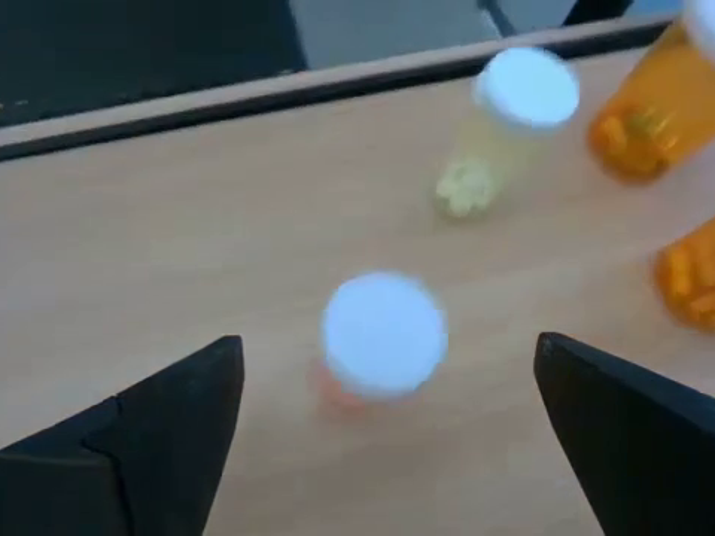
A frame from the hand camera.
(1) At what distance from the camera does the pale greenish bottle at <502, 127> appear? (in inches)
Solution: about 5 inches
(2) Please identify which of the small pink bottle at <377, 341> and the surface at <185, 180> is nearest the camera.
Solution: the small pink bottle at <377, 341>
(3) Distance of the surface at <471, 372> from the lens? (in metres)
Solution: about 0.16 metres
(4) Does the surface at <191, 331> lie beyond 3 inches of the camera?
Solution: yes
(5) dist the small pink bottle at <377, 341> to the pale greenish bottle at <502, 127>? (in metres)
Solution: about 0.07 metres
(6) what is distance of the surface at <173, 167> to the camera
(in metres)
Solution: about 0.18 metres
